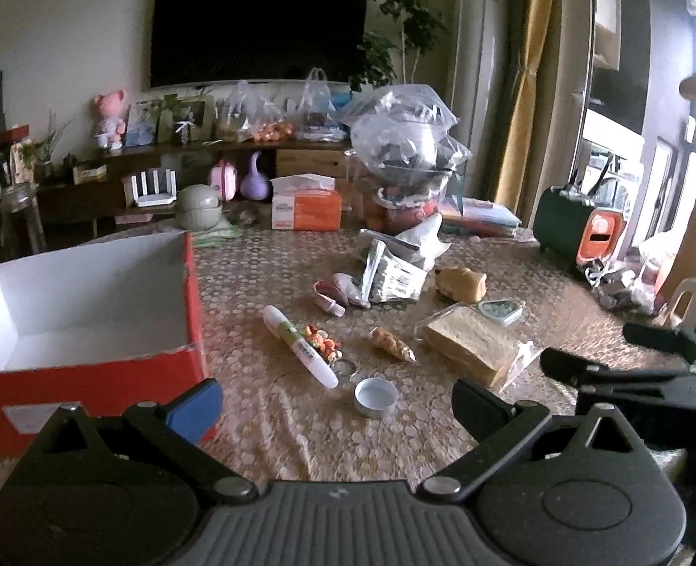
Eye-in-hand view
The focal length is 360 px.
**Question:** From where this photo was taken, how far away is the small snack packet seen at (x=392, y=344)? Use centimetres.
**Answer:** 37.6

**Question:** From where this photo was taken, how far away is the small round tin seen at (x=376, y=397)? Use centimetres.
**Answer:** 32.2

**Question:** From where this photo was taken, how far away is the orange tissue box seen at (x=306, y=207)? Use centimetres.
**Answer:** 64.8

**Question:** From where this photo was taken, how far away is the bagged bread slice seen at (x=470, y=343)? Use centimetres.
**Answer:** 37.8

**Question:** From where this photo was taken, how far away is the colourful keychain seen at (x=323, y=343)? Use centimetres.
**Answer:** 37.1

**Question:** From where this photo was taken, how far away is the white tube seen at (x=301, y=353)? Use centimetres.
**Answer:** 35.4

